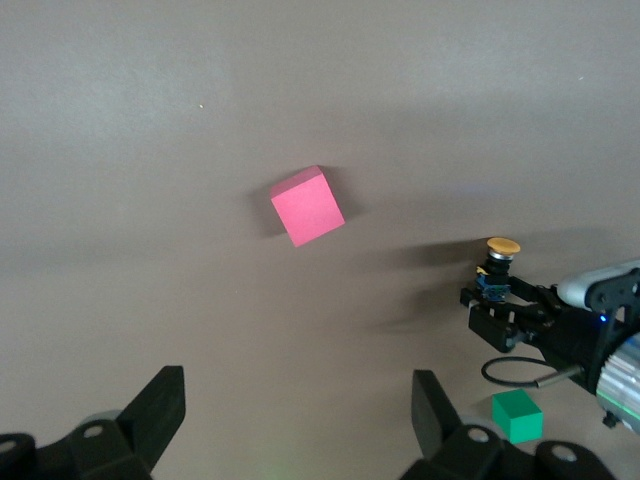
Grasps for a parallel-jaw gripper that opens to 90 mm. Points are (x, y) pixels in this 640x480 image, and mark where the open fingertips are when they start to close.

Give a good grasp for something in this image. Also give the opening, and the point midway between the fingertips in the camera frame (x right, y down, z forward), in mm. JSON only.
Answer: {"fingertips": [[273, 219], [339, 188]], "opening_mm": 81, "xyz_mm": [-18, -45, 430]}

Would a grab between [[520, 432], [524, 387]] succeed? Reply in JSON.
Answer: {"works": true}

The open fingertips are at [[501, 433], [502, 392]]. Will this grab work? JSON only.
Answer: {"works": true}

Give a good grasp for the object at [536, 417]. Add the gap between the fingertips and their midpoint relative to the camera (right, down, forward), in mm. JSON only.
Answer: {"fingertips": [[486, 419], [541, 405]], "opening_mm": 87, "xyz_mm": [290, 256, 585]}

